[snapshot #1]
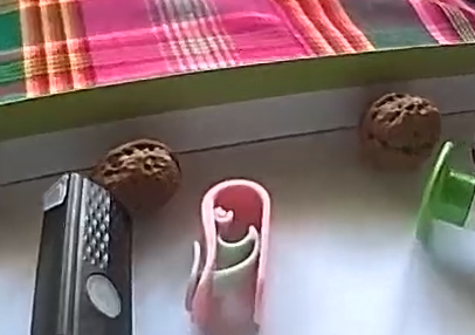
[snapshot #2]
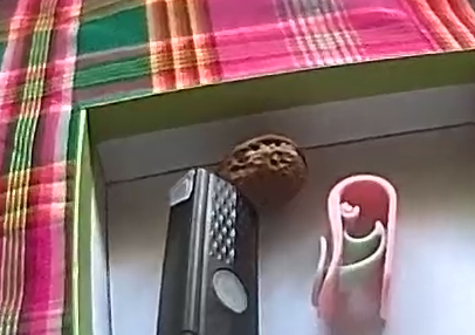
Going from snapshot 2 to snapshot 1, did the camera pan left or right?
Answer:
right
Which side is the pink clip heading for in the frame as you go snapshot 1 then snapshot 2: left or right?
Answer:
right
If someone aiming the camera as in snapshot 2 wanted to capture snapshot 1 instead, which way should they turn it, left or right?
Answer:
right
